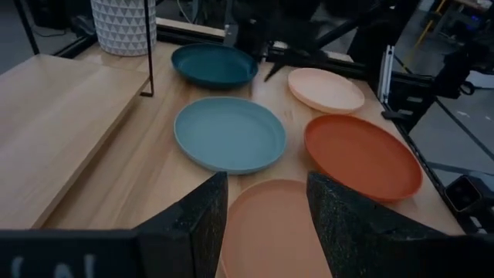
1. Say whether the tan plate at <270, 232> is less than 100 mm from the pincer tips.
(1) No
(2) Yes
1
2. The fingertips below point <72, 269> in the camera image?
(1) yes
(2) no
2
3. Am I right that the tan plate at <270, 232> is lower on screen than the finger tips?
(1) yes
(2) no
1
